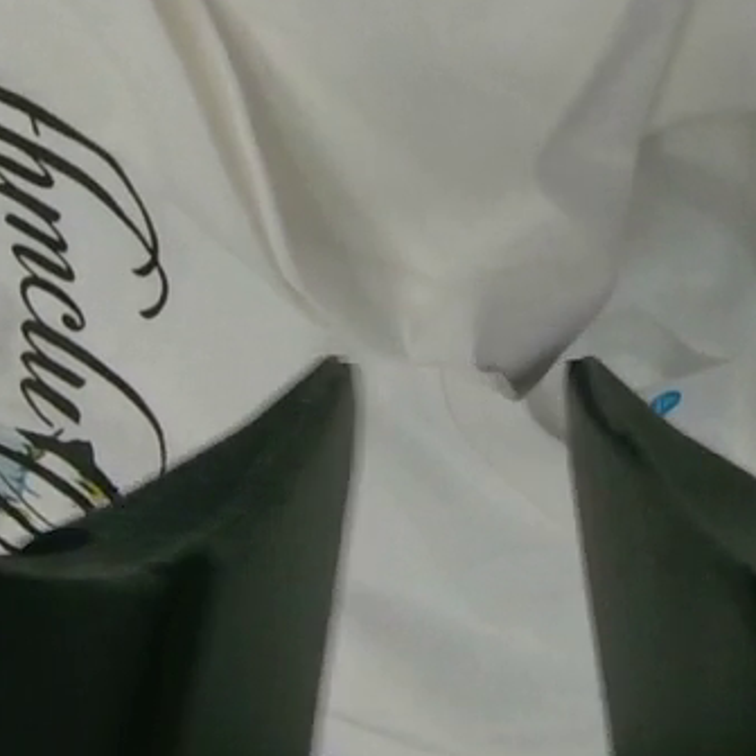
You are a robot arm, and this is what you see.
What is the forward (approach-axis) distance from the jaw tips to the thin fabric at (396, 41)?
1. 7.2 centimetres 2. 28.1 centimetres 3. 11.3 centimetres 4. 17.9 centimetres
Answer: 1.
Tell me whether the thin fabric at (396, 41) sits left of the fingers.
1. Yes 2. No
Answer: 1.
